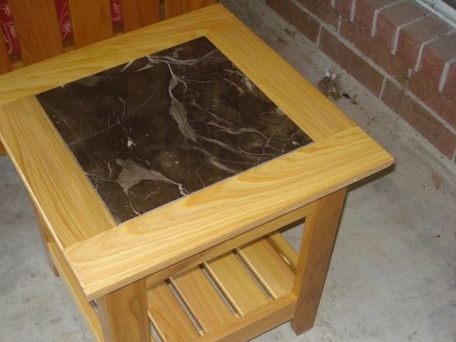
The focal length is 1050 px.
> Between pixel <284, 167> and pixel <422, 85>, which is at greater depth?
pixel <422, 85>
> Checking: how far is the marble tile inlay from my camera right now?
5.1 ft
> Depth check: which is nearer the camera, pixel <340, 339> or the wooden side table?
the wooden side table
